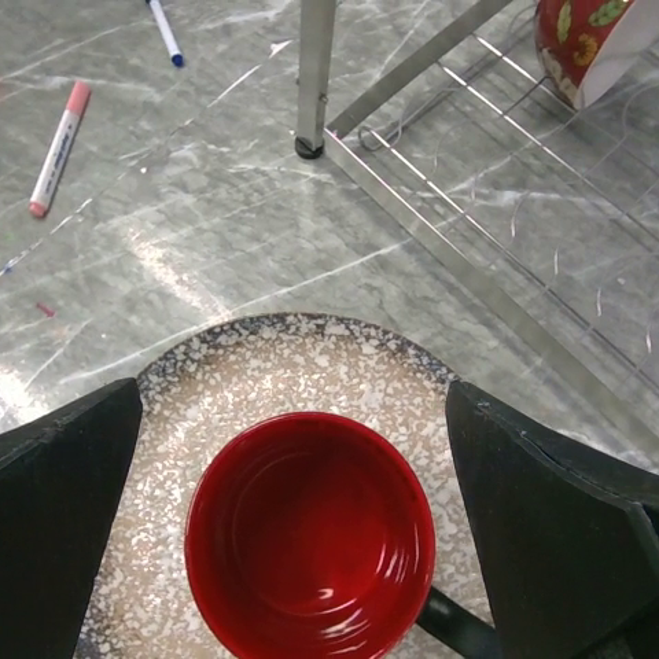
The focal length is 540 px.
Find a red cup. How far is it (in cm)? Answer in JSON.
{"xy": [309, 548], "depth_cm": 31.2}
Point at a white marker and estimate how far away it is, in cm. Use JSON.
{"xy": [54, 165], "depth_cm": 41.4}
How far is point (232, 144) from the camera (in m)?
0.429
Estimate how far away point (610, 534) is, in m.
0.068
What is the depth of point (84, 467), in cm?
11.5
